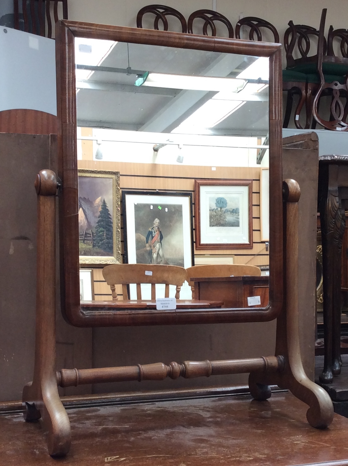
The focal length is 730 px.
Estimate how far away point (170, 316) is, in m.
1.193
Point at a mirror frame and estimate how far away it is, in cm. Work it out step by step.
Pixel: (71, 173)
Endpoints: (141, 29), (176, 323)
Size in pixels = √((176 - 141)² + (323 - 29)²) = 296 px
True size ≈ 47.6 cm
Distance from the camera = focal length · true size / size in pixels = 730 · 47.6 / 296 = 117.4 cm
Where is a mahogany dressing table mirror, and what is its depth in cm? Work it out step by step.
Pixel: (170, 112)
Endpoints: (166, 33), (176, 376)
Size in pixels = √((176 - 166)² + (376 - 33)²) = 343 px
True size ≈ 57.6 cm
Distance from the camera = focal length · true size / size in pixels = 730 · 57.6 / 343 = 122.6 cm
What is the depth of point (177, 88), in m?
1.307
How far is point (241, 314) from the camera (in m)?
1.225
